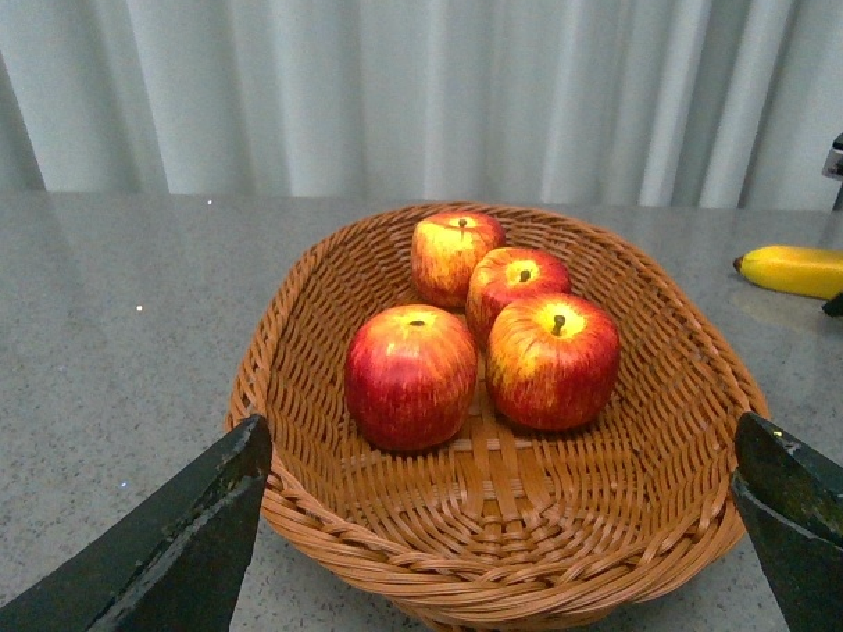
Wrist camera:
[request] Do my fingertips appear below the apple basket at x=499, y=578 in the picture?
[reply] no
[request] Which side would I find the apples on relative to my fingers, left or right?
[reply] right
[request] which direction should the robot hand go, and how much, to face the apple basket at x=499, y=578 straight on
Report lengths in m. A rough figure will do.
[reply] right: 0.01, then down: 0.08
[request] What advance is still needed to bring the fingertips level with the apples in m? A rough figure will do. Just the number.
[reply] 0.14
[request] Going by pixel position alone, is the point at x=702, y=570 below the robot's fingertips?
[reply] yes
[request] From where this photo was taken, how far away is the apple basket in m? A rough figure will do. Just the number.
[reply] 0.16
